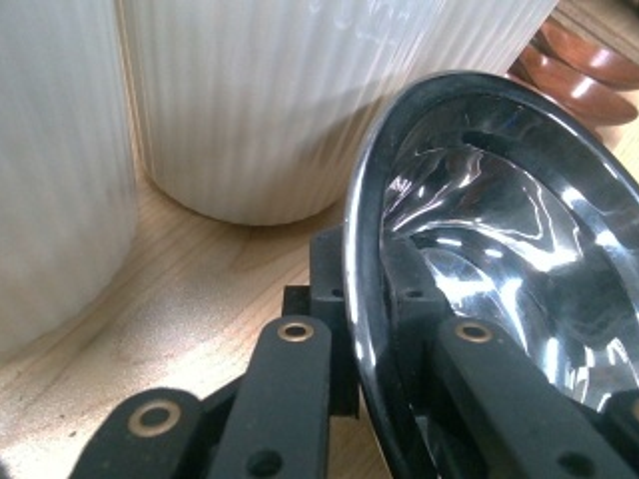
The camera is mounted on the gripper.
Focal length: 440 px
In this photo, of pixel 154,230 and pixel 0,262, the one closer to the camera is pixel 0,262.
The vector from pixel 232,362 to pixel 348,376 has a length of 2.4 inches.
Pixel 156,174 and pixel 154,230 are 0.7 inches apart.
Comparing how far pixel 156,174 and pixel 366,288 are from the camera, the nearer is pixel 366,288.
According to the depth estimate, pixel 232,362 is 5.1 inches from the camera.
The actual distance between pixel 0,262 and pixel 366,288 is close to 2.7 inches.
